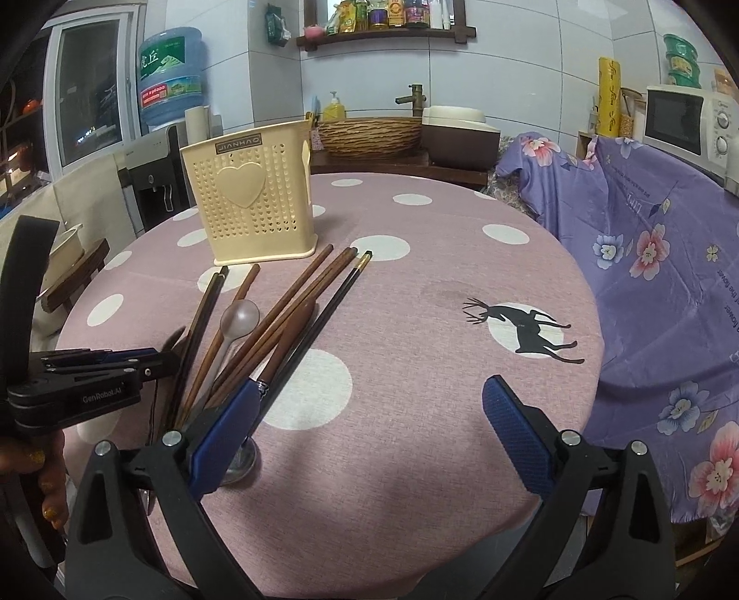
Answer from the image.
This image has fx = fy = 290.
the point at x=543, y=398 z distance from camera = 0.158 m
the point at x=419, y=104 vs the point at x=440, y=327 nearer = the point at x=440, y=327
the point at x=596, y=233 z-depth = 0.663 m
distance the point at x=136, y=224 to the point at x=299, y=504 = 1.252 m
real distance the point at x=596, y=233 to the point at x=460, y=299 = 0.780 m
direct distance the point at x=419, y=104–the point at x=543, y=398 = 1.156 m
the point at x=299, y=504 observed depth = 0.115 m
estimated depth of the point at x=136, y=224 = 0.848 m
